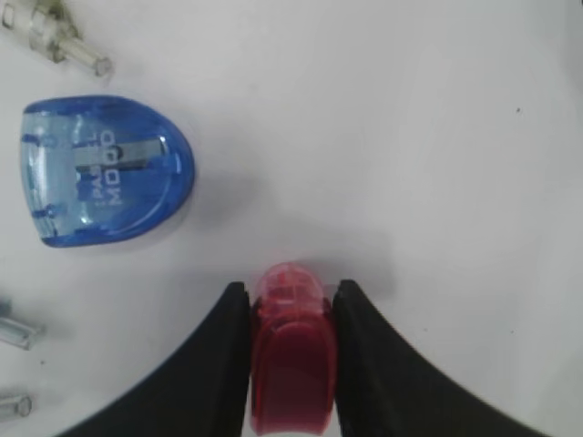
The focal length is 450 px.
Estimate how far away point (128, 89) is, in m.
0.124
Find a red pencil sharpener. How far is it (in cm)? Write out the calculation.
Position in the image: (290, 351)
Edge pixels: (251, 348), (336, 349)
Size in pixels = sqrt((336 - 251)^2 + (349 - 348)^2) = 85 px
Physical size: about 1.9 cm
Distance from the camera = focal length * physical size / size in pixels = 450 * 1.9 / 85 = 10.1 cm
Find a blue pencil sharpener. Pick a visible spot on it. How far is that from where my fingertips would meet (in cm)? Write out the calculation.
Where the fingertips would meet: pixel (289, 295), depth: about 12.1 cm
Blue pencil sharpener: pixel (104, 173), depth: about 10.9 cm
Forward = object depth - fingertip depth = 10.9 - 12.1 = -1.2 cm
Right of the fingertips: about -4.5 cm
Down from the fingertips: about -3.2 cm
Total distance = sqrt(forward^2 + right^2 + down^2) = sqrt((-1.2)^2 + (-4.5)^2 + (-3.2)^2) = 5.7 cm
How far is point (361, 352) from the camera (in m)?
0.084
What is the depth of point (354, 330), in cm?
9.1
